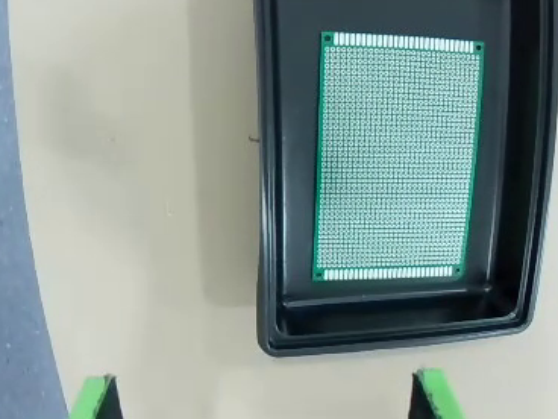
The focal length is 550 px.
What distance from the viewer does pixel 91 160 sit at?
24.3 centimetres

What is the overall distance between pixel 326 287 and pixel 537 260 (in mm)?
106

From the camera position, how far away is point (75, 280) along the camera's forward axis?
260 millimetres

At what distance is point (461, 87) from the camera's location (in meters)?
0.25

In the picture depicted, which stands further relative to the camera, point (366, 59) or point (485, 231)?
point (485, 231)

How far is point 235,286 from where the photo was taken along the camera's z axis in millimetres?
269

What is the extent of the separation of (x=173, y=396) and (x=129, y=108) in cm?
15.6

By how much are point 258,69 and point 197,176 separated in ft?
0.22

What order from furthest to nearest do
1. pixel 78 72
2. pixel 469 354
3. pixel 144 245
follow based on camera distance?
pixel 469 354
pixel 144 245
pixel 78 72

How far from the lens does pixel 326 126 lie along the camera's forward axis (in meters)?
0.25

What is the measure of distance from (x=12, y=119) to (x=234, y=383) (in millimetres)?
975

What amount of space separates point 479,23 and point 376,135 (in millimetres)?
75

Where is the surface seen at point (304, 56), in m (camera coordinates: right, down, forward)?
(0.011, -0.068, 0.237)

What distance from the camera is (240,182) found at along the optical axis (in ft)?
0.83

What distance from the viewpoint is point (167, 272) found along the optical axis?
0.26 meters

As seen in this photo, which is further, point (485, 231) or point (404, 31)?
point (485, 231)

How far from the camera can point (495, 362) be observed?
11.76 inches

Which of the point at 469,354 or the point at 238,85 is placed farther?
the point at 469,354

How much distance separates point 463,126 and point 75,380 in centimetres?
24.3

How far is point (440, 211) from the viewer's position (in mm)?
265

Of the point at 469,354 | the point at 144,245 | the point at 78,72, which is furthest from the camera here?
the point at 469,354

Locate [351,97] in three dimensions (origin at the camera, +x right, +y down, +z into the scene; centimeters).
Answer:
(3.3, -5.1, 24.5)

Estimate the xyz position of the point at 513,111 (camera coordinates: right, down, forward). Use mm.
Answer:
(114, -48, 247)
